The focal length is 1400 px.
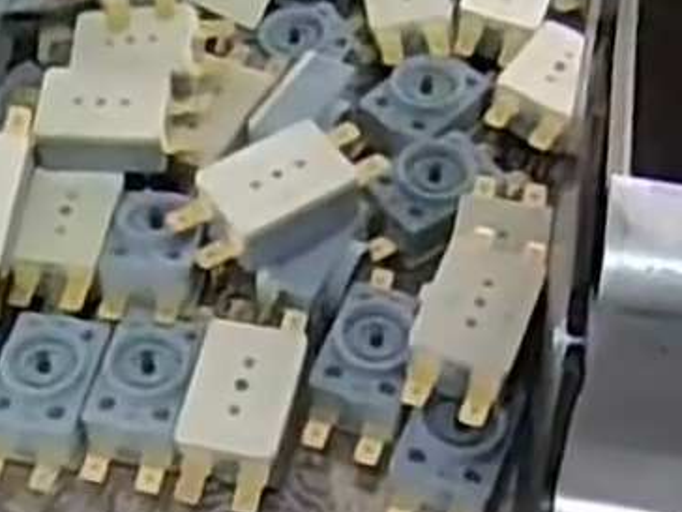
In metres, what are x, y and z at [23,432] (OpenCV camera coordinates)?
(-0.082, 0.046, 0.362)

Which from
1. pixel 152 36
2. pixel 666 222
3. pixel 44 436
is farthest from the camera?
pixel 152 36

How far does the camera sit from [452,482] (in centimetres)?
35.2

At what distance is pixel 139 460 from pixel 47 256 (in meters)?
0.07

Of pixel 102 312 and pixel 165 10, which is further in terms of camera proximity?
pixel 165 10

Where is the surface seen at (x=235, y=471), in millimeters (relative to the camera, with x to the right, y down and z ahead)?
(-27, 54, 356)

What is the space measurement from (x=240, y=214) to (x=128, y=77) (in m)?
0.07

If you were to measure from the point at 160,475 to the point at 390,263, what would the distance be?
3.66 inches

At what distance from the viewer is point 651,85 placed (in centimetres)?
32.2

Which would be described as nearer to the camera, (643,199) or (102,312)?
(643,199)

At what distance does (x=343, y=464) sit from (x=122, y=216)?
9.5 cm

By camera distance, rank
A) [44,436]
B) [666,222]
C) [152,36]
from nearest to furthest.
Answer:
[666,222]
[44,436]
[152,36]

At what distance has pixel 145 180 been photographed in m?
0.42

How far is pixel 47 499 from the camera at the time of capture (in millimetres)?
359

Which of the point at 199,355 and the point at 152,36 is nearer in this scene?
the point at 199,355

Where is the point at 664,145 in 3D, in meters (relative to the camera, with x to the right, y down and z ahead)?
(0.074, -0.025, 0.322)

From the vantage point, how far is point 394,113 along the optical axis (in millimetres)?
431

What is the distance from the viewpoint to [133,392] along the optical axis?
0.36 metres

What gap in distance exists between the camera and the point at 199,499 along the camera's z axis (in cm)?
35.5

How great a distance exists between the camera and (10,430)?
363 mm

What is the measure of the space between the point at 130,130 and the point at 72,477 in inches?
3.99

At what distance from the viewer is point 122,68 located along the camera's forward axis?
1.355 feet

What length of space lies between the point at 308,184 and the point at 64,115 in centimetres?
7.8
